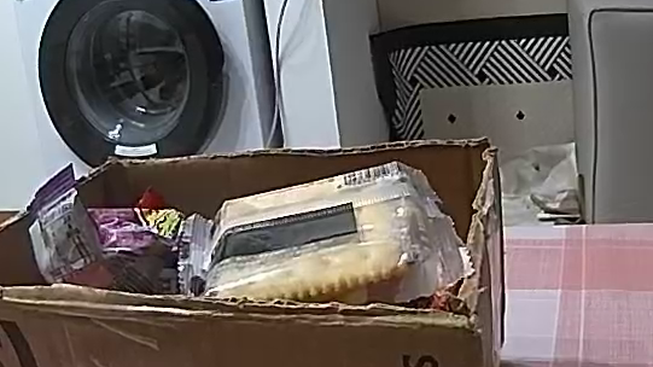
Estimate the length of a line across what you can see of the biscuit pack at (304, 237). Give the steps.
Physical size ≈ 8.8 cm
Opposite edges: (208, 241), (458, 231)
Size in the image = √((458 - 208)² + (241 - 231)²) = 250 px
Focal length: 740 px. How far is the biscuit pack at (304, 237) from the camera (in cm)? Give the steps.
Distance = focal length × physical size / size in the image = 740 × 8.8 / 250 = 26.0 cm
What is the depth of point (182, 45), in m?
1.814
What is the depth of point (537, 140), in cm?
225.2
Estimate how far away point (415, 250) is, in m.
0.235
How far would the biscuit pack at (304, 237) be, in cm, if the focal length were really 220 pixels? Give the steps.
Distance = focal length × physical size / size in the image = 220 × 8.8 / 250 = 7.7 cm
